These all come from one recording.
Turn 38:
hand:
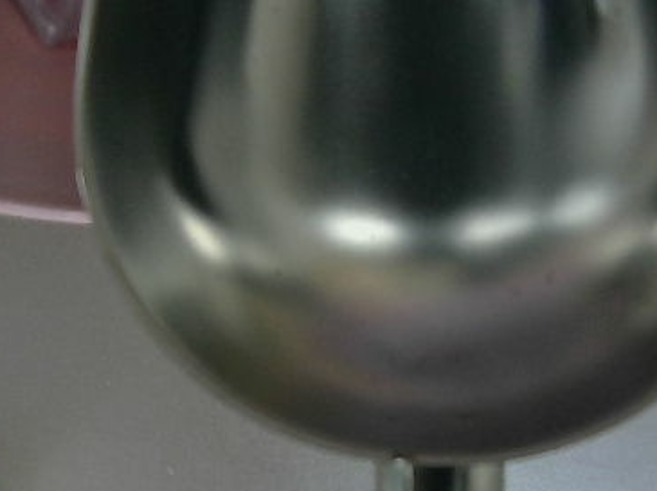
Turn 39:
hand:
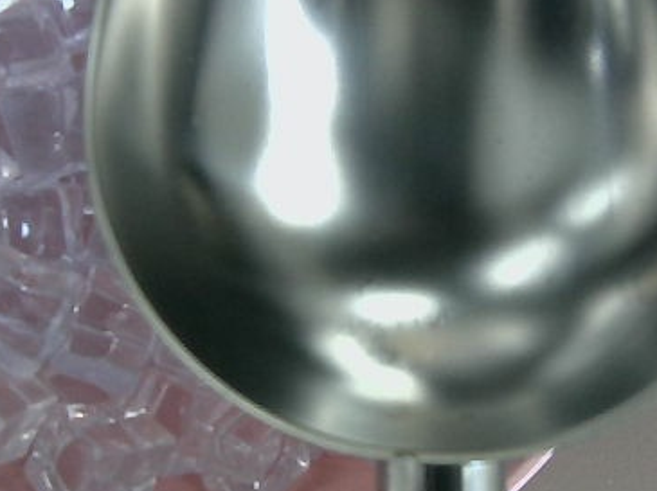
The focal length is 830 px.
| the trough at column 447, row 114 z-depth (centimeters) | 13.3 |
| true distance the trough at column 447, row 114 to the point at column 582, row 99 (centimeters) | 2.2 |
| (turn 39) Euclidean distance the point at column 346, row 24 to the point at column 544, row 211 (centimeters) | 4.4 |
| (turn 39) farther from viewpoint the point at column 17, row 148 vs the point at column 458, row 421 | point at column 17, row 148 |
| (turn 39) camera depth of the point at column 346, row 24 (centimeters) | 13.7 |
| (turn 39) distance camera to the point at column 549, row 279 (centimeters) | 13.0 |
